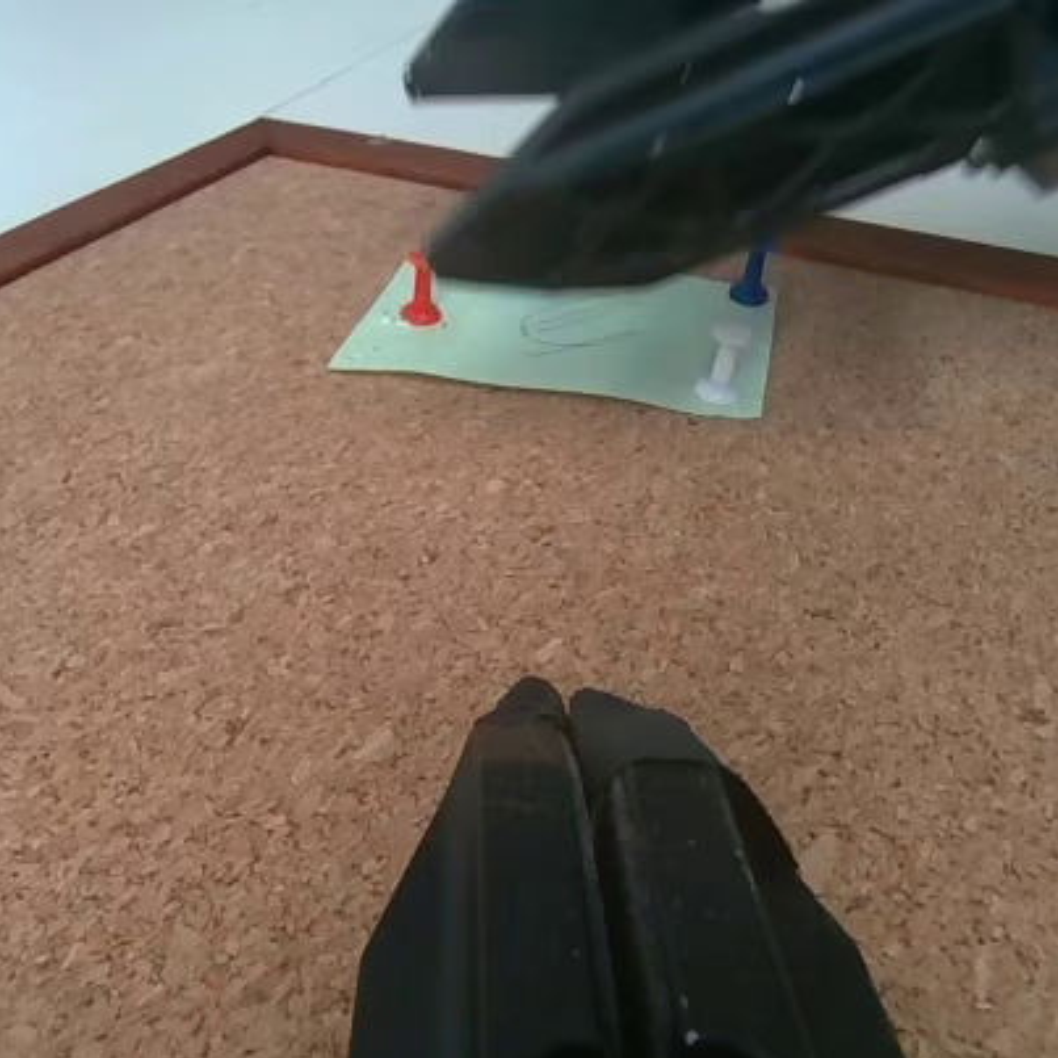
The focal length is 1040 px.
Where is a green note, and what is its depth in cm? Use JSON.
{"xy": [626, 342], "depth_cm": 18.3}
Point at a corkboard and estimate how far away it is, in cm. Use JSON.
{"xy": [77, 631], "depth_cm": 13.3}
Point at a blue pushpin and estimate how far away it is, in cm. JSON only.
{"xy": [749, 290], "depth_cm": 19.4}
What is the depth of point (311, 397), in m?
0.174
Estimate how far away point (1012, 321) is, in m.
0.188
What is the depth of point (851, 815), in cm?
10.9
